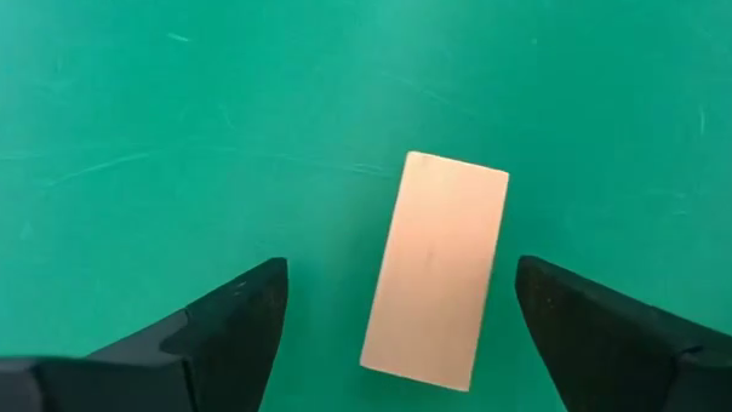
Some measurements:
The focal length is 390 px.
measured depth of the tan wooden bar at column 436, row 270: 10.1 centimetres
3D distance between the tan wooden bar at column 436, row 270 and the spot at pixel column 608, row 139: 7.7 centimetres
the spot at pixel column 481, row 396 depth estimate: 11.6 centimetres
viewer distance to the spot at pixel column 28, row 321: 12.0 centimetres
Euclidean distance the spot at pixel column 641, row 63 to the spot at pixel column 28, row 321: 21.6 centimetres
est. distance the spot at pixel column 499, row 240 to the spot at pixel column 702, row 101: 8.4 centimetres
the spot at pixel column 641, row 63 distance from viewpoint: 13.2 centimetres
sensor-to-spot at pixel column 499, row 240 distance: 12.4 centimetres
